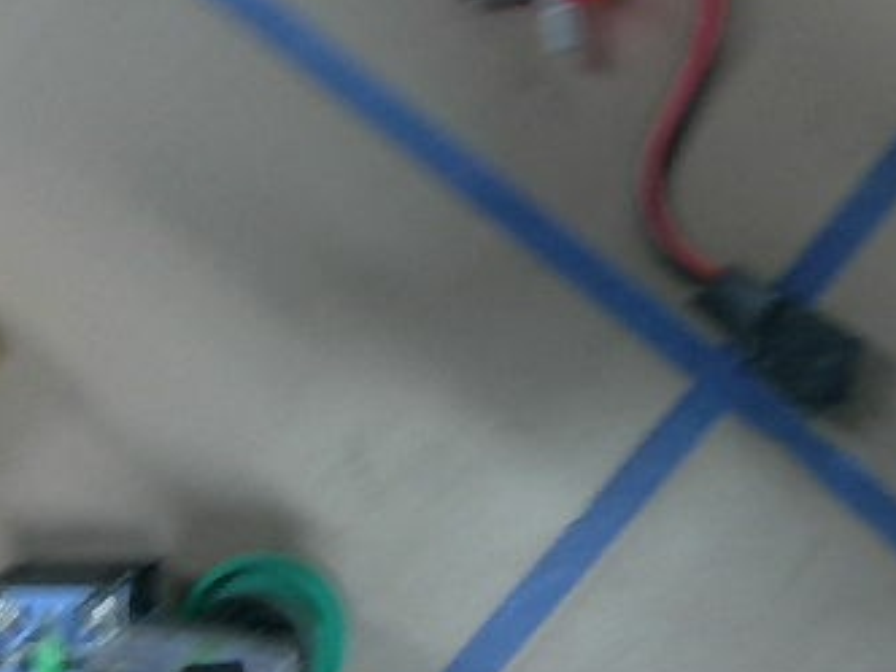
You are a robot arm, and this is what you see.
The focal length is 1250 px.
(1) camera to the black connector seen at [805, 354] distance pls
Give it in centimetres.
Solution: The range from the camera to the black connector seen at [805, 354] is 27cm.
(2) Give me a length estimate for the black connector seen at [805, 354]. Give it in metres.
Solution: In real life, the black connector seen at [805, 354] is about 0.04m long.
